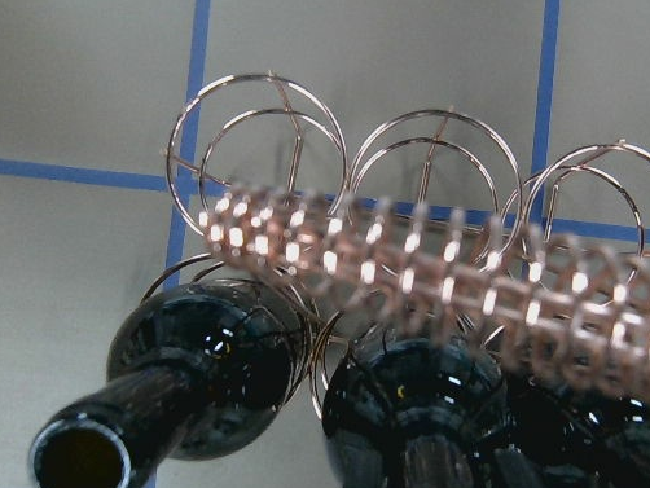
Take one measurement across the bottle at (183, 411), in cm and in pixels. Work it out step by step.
Actual size: about 6.1 cm
Edge pixels: (109, 355), (234, 450)
Size in pixels = sqrt((234 - 109)^2 + (450 - 355)^2) = 157 px
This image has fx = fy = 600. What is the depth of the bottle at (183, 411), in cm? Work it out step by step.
Distance = focal length * actual size / size in pixels = 600 * 6.1 / 157 = 23.3 cm
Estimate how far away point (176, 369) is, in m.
0.198
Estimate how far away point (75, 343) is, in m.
0.392
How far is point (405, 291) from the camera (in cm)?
18.0
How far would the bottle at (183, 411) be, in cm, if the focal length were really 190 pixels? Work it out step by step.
Distance = focal length * actual size / size in pixels = 190 * 6.1 / 157 = 7.4 cm
